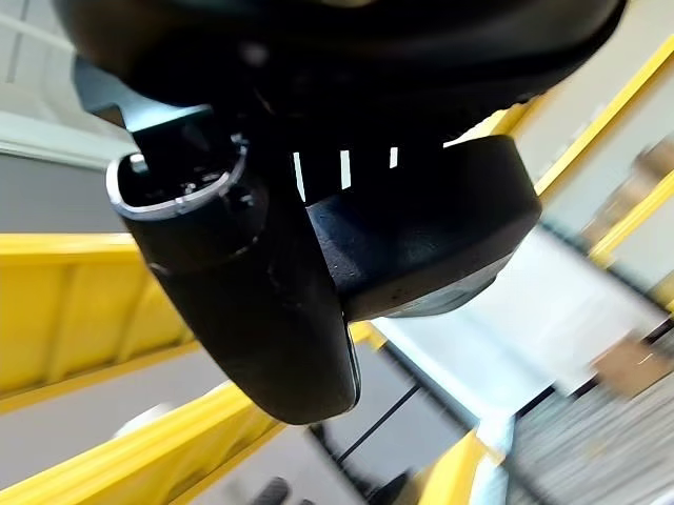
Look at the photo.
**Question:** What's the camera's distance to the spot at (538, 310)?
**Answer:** 173.3 centimeters

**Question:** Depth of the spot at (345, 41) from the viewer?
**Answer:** 4.8 centimeters

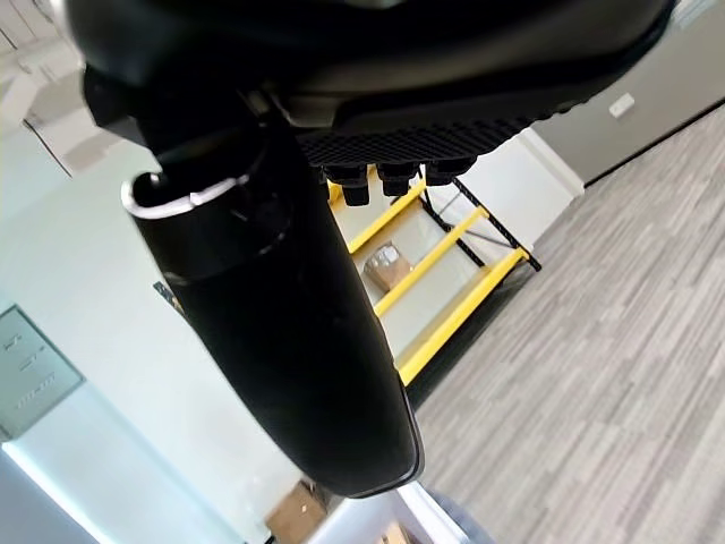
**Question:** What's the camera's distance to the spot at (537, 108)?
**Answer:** 5.8 centimeters

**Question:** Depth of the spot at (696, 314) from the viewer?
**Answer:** 89.7 centimeters

